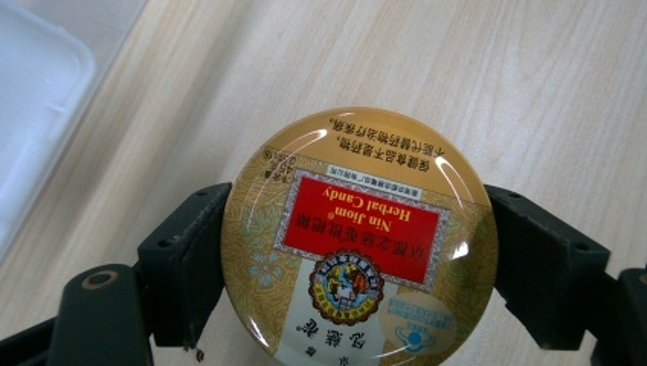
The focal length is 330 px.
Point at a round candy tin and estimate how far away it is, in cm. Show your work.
Location: (360, 247)
Opposite edges: (223, 237), (495, 237)
Size in pixels = 495 − 223 = 272 px
Real size ≈ 6.5 cm
Distance = focal length × real size / size in pixels = 330 × 6.5 / 272 = 7.9 cm
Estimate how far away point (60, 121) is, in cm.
13.3
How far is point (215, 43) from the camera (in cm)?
13.9
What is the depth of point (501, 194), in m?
0.09
